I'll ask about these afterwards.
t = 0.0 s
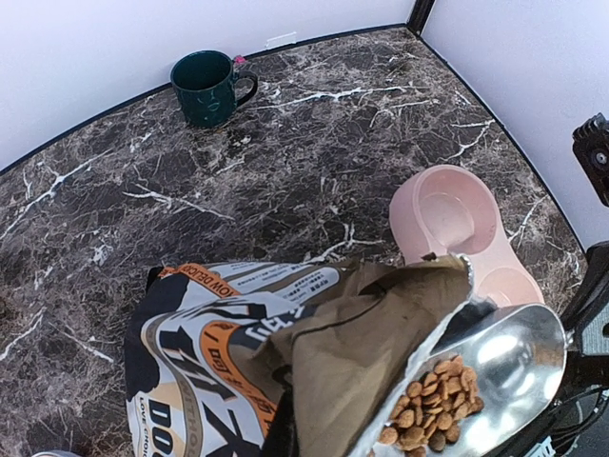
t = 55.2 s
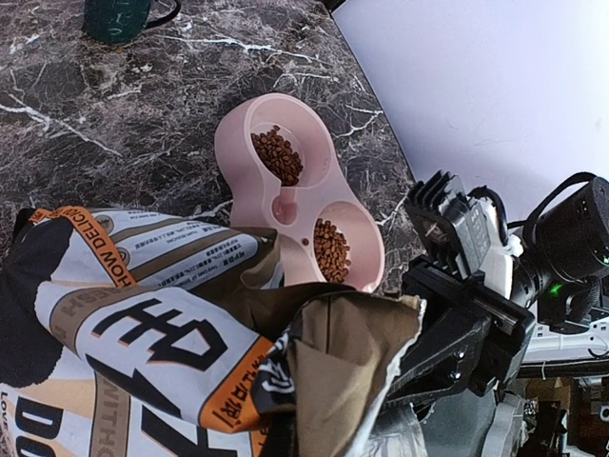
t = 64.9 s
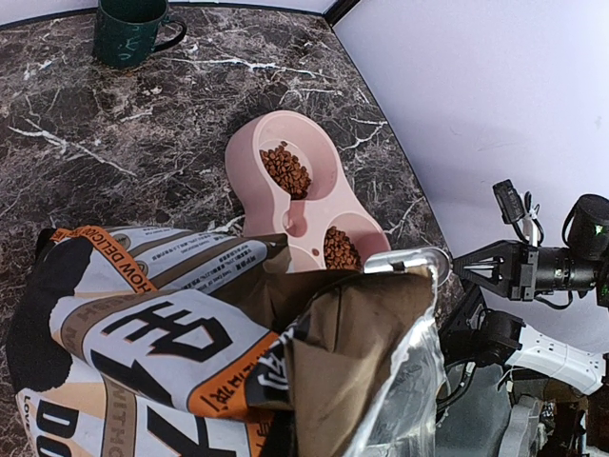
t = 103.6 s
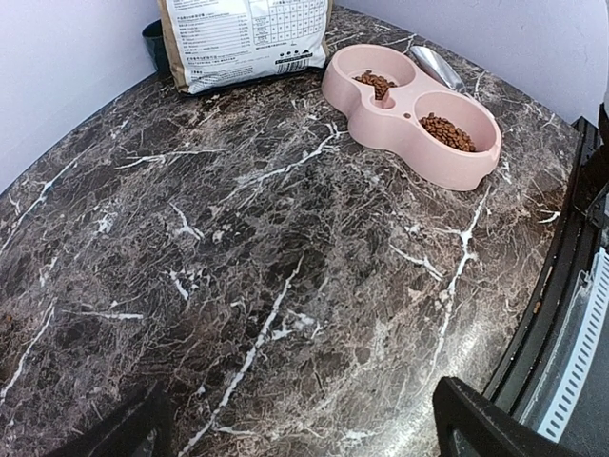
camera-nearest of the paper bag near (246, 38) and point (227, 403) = Point (227, 403)
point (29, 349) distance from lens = 28.7 centimeters
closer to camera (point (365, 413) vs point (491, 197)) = Point (365, 413)
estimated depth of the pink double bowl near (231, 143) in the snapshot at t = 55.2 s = 36.1 centimeters
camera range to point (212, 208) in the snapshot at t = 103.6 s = 38.0 centimeters
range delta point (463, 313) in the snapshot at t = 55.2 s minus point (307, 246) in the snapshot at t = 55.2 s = -19.9 centimeters
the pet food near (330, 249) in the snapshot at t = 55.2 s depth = 43.1 centimeters
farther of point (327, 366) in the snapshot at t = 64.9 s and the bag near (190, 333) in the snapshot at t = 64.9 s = The bag near (190, 333) in the snapshot at t = 64.9 s
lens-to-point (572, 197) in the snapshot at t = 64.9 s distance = 47.4 centimeters
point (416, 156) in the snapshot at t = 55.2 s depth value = 69.5 centimeters
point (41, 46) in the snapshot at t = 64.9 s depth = 28.6 centimeters
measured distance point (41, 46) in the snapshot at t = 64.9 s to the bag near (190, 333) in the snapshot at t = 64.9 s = 44.3 centimeters
